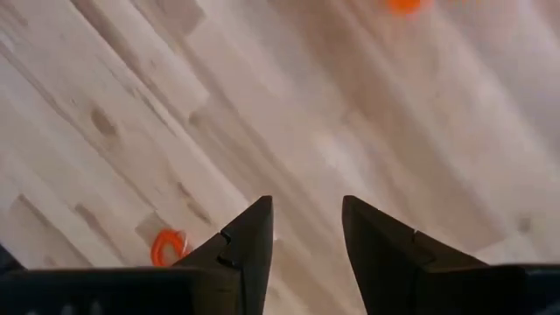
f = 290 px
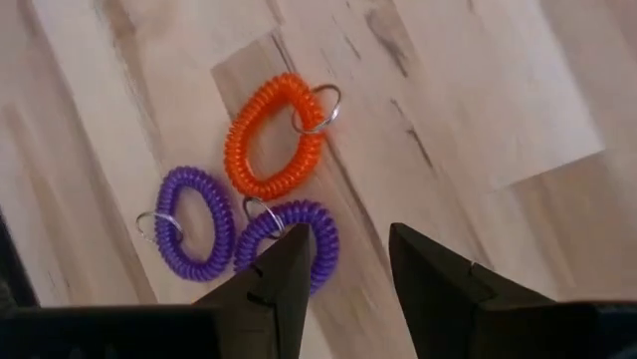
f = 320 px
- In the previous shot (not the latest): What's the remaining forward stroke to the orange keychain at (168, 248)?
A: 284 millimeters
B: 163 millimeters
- B
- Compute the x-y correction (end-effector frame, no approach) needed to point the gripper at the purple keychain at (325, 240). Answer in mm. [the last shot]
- 10 millimeters to the left, 19 millimeters down
